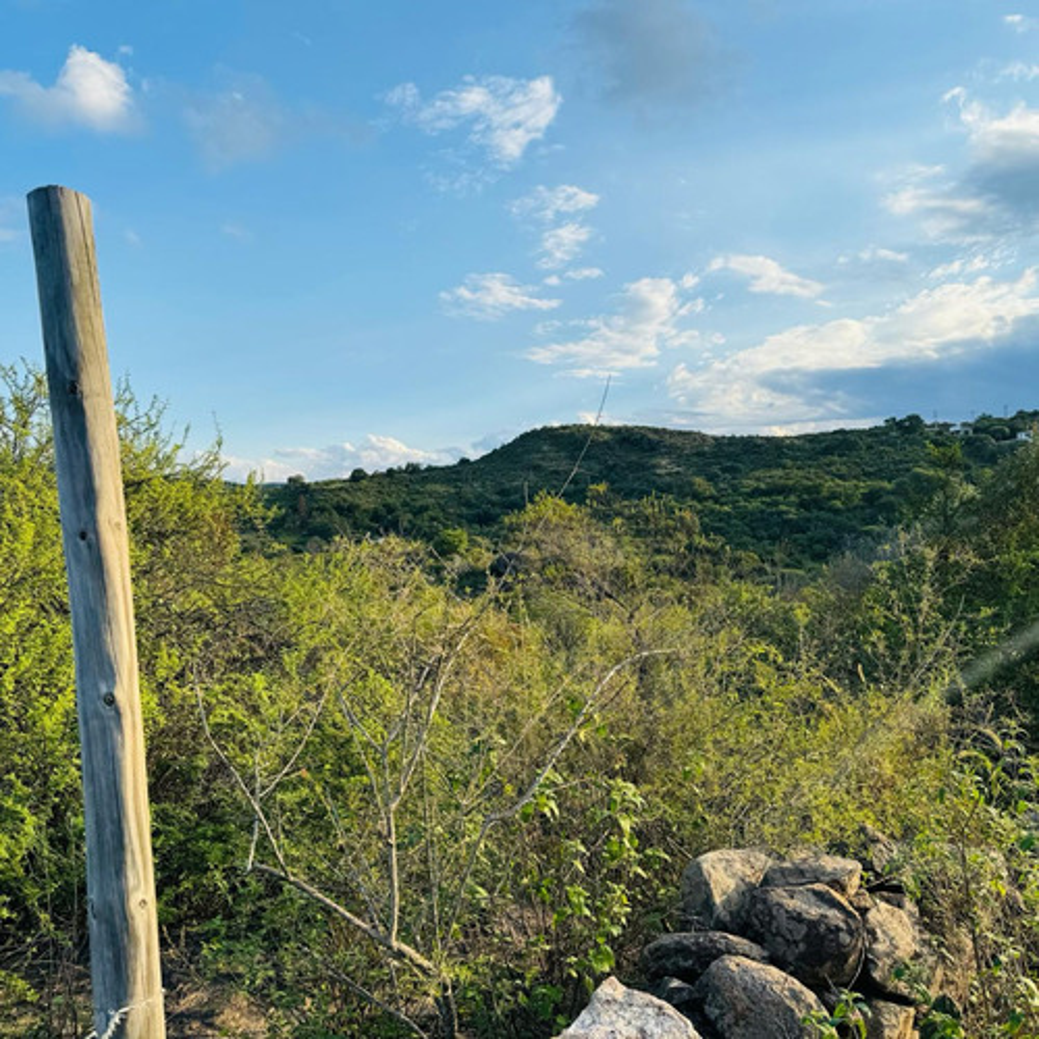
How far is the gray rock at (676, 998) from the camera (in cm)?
326.0
